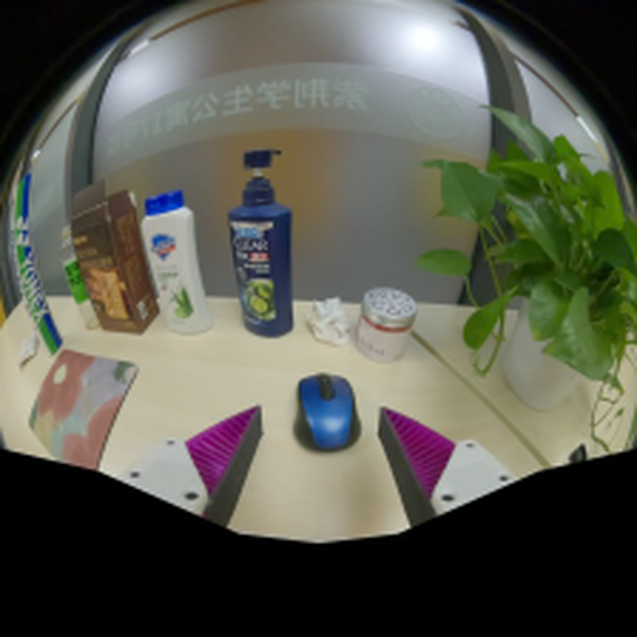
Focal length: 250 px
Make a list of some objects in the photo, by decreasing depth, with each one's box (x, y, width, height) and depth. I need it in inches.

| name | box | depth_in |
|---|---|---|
| crumpled white tissue | [307, 299, 43, 45] | 13.0 |
| glass jar | [355, 287, 63, 77] | 10.8 |
| white bottle | [142, 191, 71, 142] | 9.8 |
| dark blue pump bottle | [228, 151, 65, 187] | 9.7 |
| blue computer mouse | [296, 373, 65, 79] | 7.9 |

